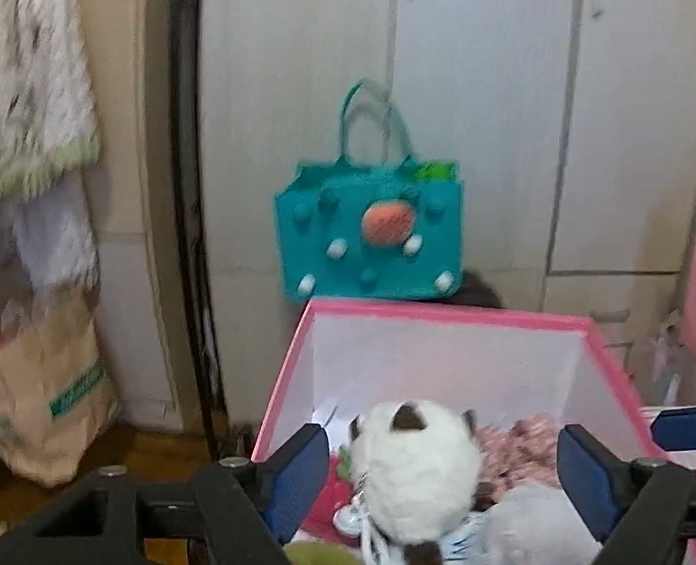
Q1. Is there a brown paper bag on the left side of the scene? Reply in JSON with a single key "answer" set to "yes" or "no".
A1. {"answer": "yes"}

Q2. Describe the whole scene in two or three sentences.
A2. An open white box with pink edges holds soft toys, including a fluffy white one with dark brown patches, and the dark jaws of a gripper reach in from the bottom of the view. Behind the box is a teal bag with pom-poms, in front of pale cabinet doors. On the left, light-coloured cloth hangs above a brown paper bag.

Q3. In terms of distance from the camera, does the spot at (416, 479) exceed the pink box at (446, 315)? (Y/N)
A3. N

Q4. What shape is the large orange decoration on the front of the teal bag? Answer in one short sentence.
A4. It is round.

Q5. Measure the straight-line distance from pixel (345, 125) to the pink box at (446, 315). A rough figure will do. Use a full sentence.
A5. A string stretched from pixel (345, 125) to the pink box at (446, 315) would measure 27 inches.

Q6. The teal felt bag at (371, 240): more than 20 inches from the lens or not? (Y/N)
A6. Y

